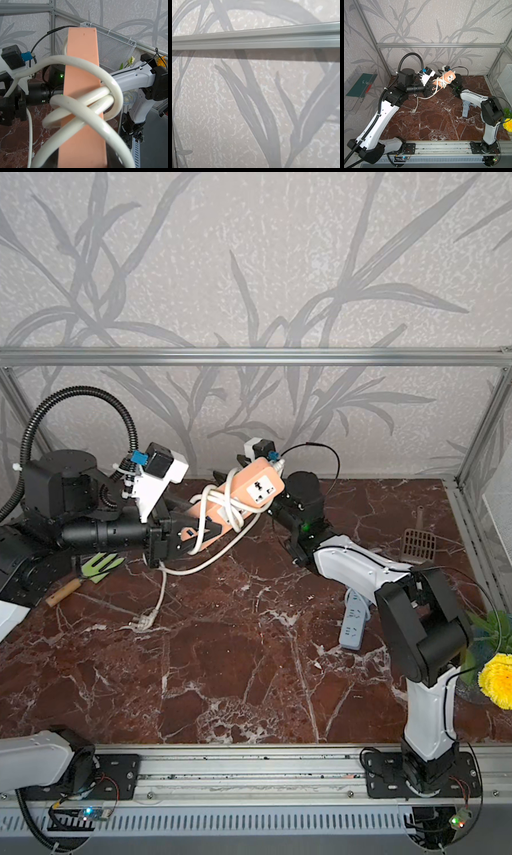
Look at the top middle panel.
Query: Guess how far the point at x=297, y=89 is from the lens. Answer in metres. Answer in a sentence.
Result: Along the camera's viewing axis, the point at x=297, y=89 is 0.414m out.
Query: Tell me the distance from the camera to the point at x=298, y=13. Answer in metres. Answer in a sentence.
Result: Along the camera's viewing axis, the point at x=298, y=13 is 0.396m out.
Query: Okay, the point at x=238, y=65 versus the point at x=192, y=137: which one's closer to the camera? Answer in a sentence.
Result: Out of the point at x=238, y=65 and the point at x=192, y=137, closest to the camera is the point at x=238, y=65.
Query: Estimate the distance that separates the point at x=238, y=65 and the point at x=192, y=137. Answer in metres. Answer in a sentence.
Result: The segment joining the point at x=238, y=65 and the point at x=192, y=137 has a length of 0.266m.
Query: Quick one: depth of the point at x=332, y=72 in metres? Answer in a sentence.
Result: Along the camera's viewing axis, the point at x=332, y=72 is 0.378m out.
